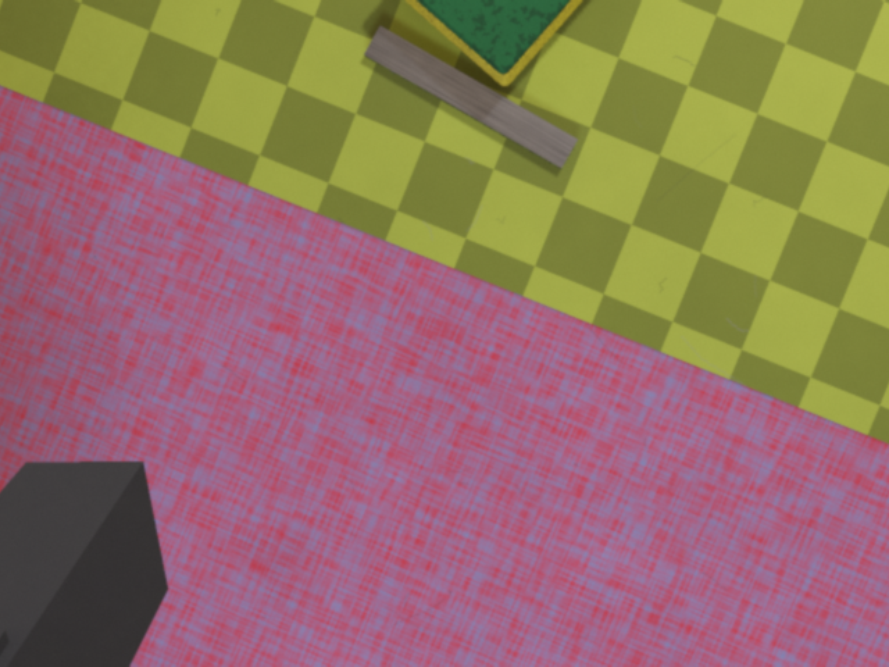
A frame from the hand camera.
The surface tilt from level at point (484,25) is 0°.
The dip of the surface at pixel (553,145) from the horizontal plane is 0°.
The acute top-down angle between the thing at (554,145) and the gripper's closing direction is 30°.
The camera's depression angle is 84°.
